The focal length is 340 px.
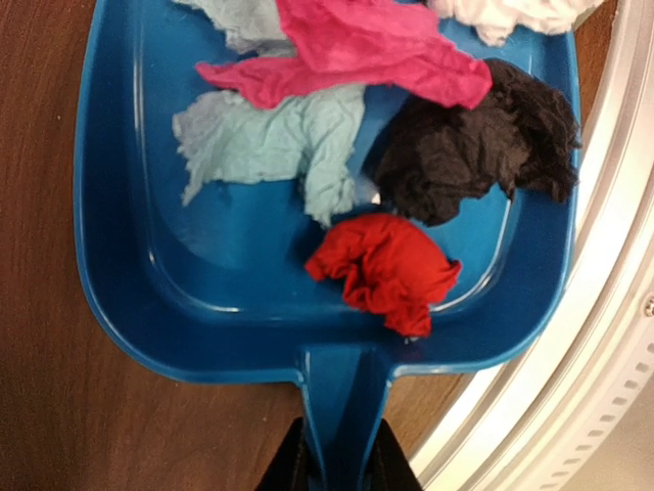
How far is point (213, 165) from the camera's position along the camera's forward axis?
0.074 m

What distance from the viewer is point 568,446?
0.135m

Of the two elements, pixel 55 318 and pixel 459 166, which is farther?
pixel 55 318

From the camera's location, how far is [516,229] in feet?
0.300

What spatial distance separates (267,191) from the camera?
0.270 feet

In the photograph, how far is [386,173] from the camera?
7.6cm

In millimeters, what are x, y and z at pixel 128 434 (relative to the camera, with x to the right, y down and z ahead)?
(-85, 73, 110)

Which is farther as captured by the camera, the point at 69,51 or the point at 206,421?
the point at 206,421

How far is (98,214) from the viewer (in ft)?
0.203

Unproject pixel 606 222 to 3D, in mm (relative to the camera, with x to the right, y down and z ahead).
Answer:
(100, -12, 99)

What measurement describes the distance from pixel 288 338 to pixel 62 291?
0.080 metres

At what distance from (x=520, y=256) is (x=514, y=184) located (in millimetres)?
26

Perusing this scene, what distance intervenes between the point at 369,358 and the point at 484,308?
1.54 inches

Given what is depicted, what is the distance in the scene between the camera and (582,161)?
0.300ft

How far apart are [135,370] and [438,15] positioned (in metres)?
0.141

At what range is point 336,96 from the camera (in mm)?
69

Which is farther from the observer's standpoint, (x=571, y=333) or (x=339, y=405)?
(x=571, y=333)

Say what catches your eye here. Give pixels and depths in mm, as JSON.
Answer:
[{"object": "blue dustpan", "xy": [123, 266], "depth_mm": 71}]
